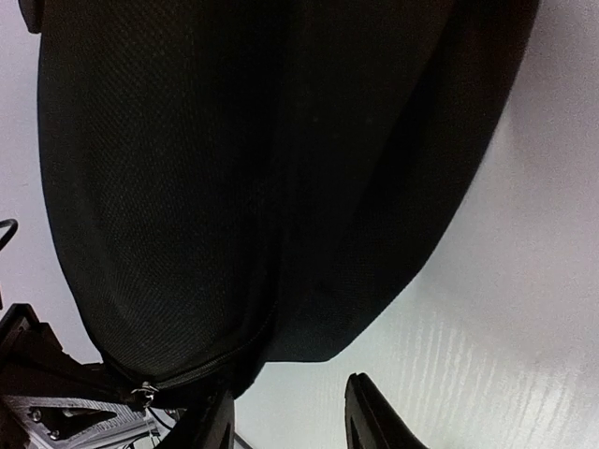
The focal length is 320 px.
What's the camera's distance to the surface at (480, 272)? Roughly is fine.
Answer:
Approximately 0.10 meters.
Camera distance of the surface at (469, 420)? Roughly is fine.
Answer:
About 0.11 meters.
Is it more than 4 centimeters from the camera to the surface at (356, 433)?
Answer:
yes
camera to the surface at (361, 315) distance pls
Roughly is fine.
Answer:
0.12 meters, roughly.
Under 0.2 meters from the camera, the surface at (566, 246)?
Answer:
yes
